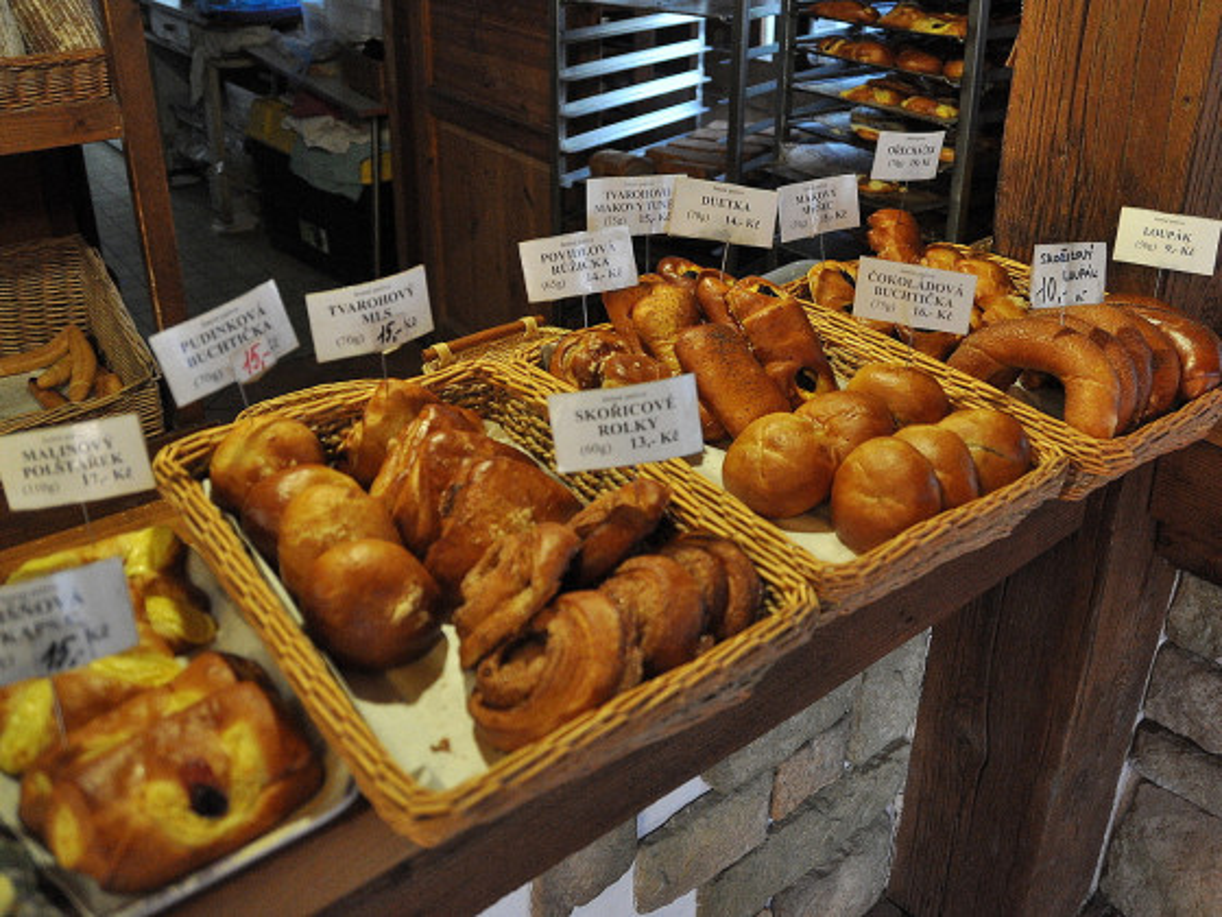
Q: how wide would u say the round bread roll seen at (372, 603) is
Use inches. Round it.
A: 3in or so.
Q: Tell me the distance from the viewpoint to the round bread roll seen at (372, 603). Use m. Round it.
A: 1.18m or so.
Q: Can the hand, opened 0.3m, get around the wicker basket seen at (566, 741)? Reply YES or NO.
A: NO.
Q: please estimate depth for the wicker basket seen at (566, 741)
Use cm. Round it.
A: That's 110cm.
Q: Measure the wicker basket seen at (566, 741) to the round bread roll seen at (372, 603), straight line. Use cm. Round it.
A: Roughly 17cm in a straight line.
